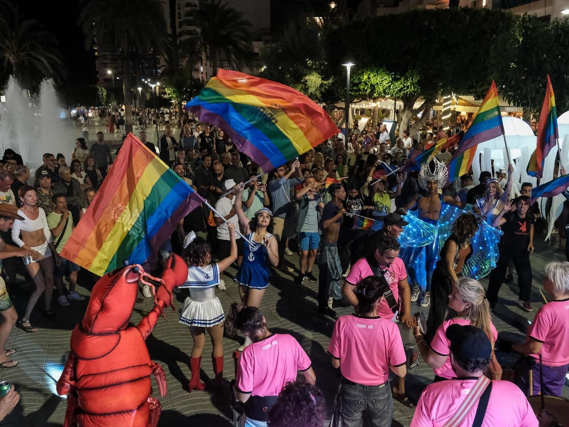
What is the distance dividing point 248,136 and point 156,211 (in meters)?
2.03

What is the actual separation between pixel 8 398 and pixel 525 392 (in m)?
3.97

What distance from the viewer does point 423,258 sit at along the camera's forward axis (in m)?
7.63

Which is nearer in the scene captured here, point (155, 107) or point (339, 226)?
point (339, 226)

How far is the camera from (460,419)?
2.63 metres

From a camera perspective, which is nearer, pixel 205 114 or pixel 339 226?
pixel 205 114

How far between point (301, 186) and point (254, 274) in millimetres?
3319

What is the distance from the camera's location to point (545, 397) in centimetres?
363

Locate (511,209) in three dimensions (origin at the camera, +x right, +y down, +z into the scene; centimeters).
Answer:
(323, -6, 735)

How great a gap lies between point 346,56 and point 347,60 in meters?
2.25

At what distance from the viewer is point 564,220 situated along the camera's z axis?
976cm

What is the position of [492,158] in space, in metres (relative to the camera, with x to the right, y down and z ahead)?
(4.88, -1.29, 12.14)

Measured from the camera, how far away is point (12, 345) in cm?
634

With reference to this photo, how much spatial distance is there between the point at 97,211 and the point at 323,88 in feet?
98.2

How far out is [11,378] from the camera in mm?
5575

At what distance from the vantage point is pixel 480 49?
23.3 meters

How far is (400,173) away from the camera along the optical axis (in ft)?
32.6

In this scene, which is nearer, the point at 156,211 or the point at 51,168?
the point at 156,211

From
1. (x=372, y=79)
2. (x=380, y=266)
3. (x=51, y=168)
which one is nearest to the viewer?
(x=380, y=266)

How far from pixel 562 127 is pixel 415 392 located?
8.66 m

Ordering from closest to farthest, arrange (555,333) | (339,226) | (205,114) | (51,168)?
1. (555,333)
2. (205,114)
3. (339,226)
4. (51,168)

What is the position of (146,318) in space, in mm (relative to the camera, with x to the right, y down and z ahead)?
(-985, 745, 3609)

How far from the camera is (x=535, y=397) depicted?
363 centimetres
